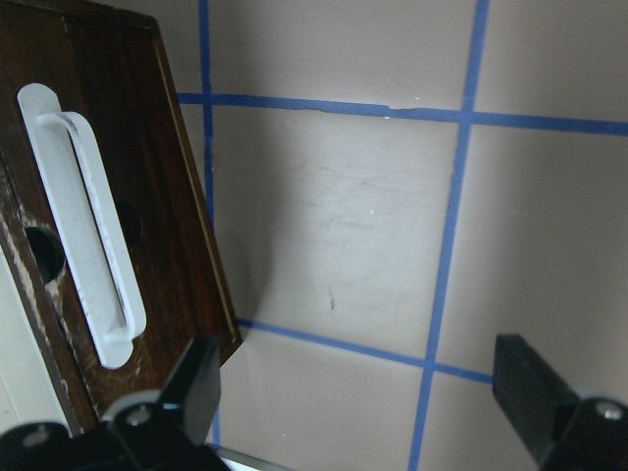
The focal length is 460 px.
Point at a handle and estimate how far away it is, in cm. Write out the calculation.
Location: (96, 254)
Opposite edges: (46, 86), (129, 356)
Apparent size = √((129 − 46)² + (356 − 86)²) = 282 px
True size ≈ 20.0 cm
Depth = focal length × true size ÷ apparent size = 460 × 20.0 ÷ 282 = 32.6 cm
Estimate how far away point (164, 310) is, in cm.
39.6
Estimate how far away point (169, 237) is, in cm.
41.1
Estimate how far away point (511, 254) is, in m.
0.390
